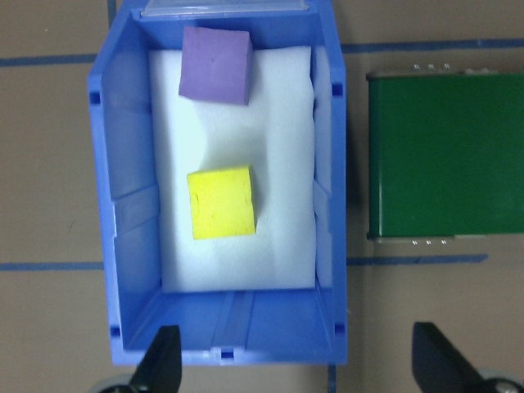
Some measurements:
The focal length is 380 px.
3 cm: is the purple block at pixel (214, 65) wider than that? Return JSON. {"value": true}
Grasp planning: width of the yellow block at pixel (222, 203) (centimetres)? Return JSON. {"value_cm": 5.8}
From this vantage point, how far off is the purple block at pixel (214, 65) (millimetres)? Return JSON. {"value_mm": 358}
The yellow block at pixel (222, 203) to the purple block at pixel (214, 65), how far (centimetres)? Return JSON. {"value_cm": 13.1}
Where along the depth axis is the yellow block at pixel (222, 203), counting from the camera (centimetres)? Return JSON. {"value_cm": 35.3}
